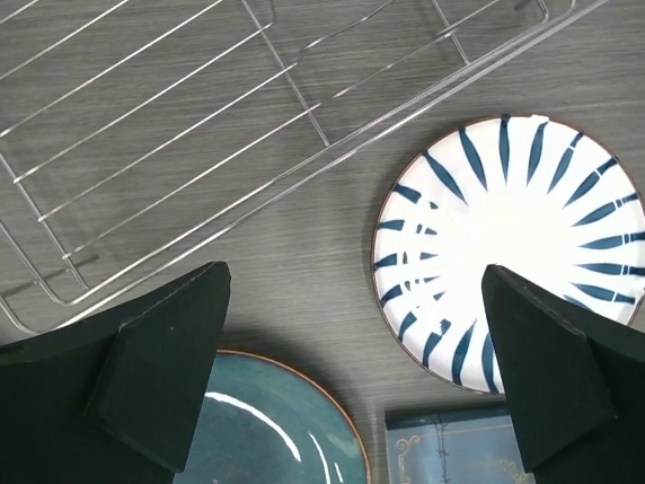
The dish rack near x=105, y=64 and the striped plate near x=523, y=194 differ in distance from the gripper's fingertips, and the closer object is the striped plate.
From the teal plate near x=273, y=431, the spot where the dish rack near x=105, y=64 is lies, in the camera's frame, 11 centimeters to the left, 27 centimeters up and 3 centimeters back.
